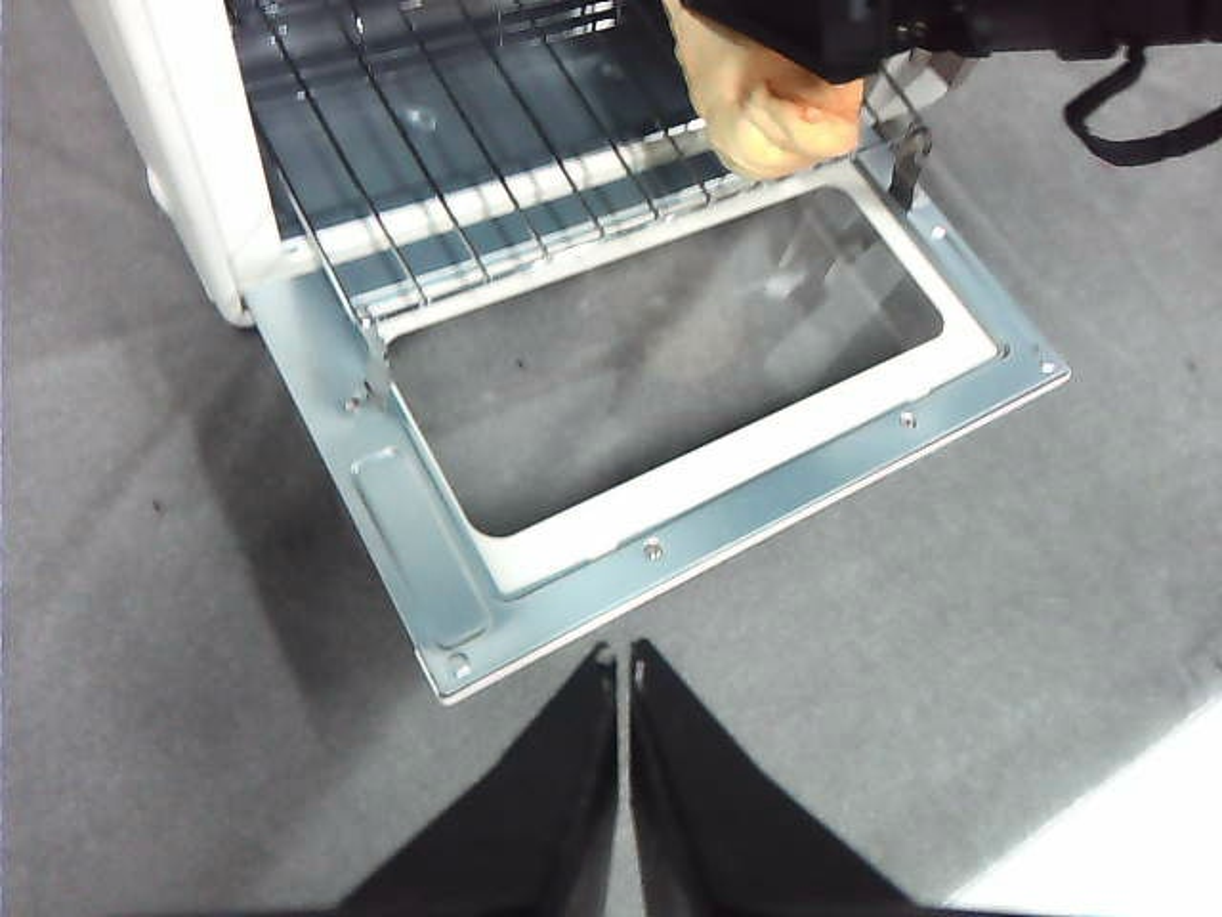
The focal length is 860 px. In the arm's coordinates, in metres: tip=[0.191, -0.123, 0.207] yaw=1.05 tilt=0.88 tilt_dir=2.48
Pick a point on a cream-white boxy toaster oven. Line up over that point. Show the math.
Cream-white boxy toaster oven: pixel (583, 358)
Where the gripper would land: (533, 807)
Gap right in the image ~ 0.011 m
Gap up in the image ~ 0.179 m
Image right, in the arm's axes = (cos(yaw), sin(yaw)) = (cos(1.05), sin(1.05)) = (0.498, 0.867)
Image up, in the arm's axes = (-sin(yaw), cos(yaw)) = (-0.867, 0.498)
Move = gap right * image right + gap up * image up = 0.011 * (0.498, 0.867) + 0.179 * (-0.867, 0.498) = (-0.150, 0.099) m
New position = tip + move = (0.191, -0.123) + (-0.150, 0.099) = (0.041, -0.024) m
Distance to move = sqrt((-0.150)**2 + 0.099**2) = 0.180 m
Lined up before moving (within 0.02 m)? 0.180 >= 0.02, so no
